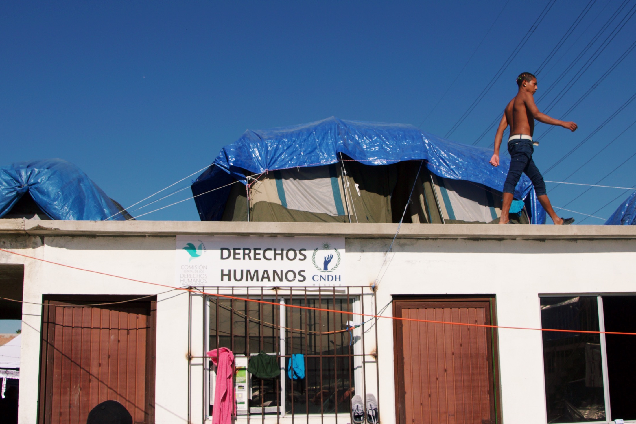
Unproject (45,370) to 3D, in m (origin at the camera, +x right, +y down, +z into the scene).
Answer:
(-2.94, 1.71, 7.77)

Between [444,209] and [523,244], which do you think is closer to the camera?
[523,244]

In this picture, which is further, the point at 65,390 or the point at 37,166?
the point at 37,166

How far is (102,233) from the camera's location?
313 inches

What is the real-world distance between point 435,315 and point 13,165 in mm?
6638

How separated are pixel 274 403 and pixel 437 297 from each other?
7.49 ft

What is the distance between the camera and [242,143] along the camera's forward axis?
414 inches

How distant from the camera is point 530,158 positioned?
9.44 m

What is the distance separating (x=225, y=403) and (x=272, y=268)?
5.16 ft

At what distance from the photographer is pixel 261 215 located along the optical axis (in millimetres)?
10293

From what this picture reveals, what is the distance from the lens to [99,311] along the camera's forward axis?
8001mm

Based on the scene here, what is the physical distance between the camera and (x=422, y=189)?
431 inches

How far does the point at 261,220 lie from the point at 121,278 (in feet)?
9.08

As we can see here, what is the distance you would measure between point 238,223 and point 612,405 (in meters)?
5.06

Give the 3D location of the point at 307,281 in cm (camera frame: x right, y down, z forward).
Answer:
(-12, 81, 830)

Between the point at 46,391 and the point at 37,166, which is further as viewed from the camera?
the point at 37,166

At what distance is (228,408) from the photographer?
7798 mm

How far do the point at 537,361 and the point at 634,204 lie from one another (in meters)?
5.67

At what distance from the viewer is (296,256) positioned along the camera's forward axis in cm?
835

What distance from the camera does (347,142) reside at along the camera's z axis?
10595 millimetres

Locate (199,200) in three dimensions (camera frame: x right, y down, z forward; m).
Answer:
(-2.05, -0.21, 12.24)
